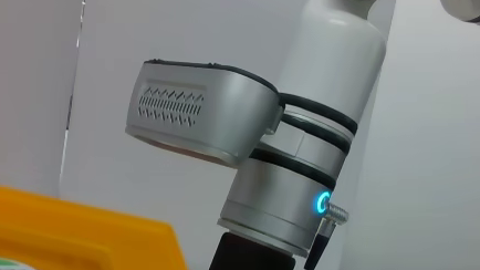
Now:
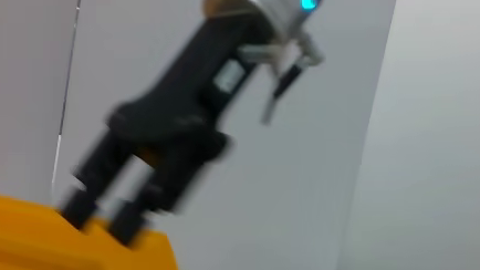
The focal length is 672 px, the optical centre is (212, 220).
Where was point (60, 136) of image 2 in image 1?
[67, 131]
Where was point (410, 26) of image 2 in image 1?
[417, 16]
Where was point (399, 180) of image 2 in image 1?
[407, 171]
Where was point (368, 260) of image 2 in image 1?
[376, 251]
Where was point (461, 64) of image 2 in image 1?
[468, 54]
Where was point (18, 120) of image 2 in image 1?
[25, 113]
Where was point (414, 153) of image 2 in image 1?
[421, 143]
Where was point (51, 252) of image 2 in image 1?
[58, 241]
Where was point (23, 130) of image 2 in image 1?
[31, 123]
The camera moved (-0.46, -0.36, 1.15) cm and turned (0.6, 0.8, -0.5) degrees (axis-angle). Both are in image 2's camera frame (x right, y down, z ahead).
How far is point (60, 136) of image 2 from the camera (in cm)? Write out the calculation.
Same point in image 1: (67, 131)
Lens distortion: small
With the camera's turn undone = (67, 131) rotated by (-0.6, -0.8, 0.5) degrees = (58, 137)
Disparity in x = 58 − 60 = -2 px, too small to triangulate
Estimated depth ≈ 96.5 cm
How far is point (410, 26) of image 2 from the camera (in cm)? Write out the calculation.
Same point in image 1: (417, 16)
Lens distortion: small
With the camera's turn undone = (417, 16) rotated by (-0.6, -0.8, 0.5) degrees = (408, 26)
Disparity in x = 408 − 410 = -2 px, too small to triangulate
Estimated depth ≈ 258.4 cm
